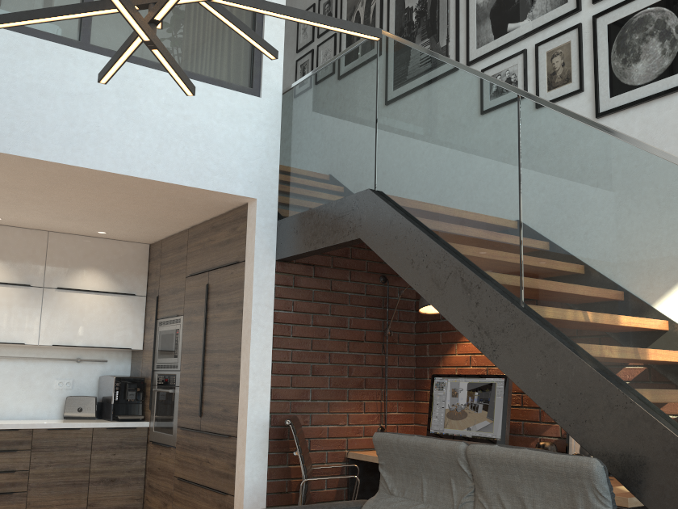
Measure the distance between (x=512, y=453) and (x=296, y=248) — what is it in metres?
2.23

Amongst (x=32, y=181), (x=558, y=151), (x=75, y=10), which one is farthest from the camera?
(x=32, y=181)

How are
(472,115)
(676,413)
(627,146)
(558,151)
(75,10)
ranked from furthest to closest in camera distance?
(472,115)
(558,151)
(627,146)
(676,413)
(75,10)

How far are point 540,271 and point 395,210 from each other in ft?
3.31

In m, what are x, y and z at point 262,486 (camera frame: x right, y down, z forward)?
(-0.48, 1.46, 4.49)

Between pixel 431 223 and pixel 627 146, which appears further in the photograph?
pixel 431 223

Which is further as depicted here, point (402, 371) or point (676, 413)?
point (402, 371)

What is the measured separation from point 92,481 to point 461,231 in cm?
391

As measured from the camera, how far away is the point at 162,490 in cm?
554

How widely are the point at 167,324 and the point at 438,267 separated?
3.21m

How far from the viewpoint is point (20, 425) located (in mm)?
5412

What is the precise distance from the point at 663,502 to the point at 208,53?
3.76 metres

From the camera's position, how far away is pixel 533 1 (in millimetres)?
4709

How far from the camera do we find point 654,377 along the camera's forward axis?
2.44m

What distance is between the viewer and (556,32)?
4535mm

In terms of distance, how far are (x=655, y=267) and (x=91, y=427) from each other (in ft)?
15.2

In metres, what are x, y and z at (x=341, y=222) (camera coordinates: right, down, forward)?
(0.02, -0.18, 4.14)

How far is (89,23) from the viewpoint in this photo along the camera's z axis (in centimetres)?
430

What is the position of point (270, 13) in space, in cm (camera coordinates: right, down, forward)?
(-17, -61, 183)

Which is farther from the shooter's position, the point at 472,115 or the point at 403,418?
the point at 403,418

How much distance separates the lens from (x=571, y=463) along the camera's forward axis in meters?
2.45

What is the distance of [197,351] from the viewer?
17.3ft

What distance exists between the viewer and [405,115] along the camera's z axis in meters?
3.82
